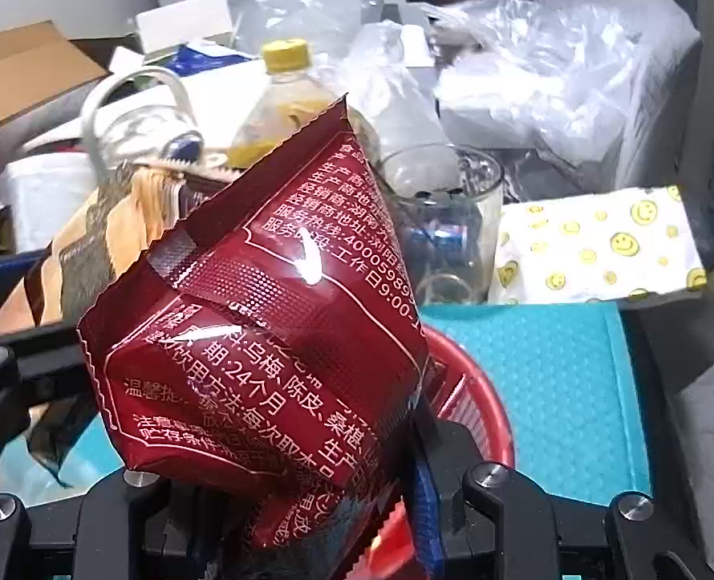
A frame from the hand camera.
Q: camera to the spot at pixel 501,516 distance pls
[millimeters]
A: Approximately 72 mm
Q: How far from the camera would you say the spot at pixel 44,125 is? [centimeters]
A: Approximately 45.4 cm
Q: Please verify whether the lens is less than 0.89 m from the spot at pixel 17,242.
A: Yep
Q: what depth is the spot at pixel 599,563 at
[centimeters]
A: Approximately 6.8 cm
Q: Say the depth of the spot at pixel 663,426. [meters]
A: Approximately 0.255 m
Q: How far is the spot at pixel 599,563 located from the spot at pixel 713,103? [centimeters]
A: Approximately 193.1 cm
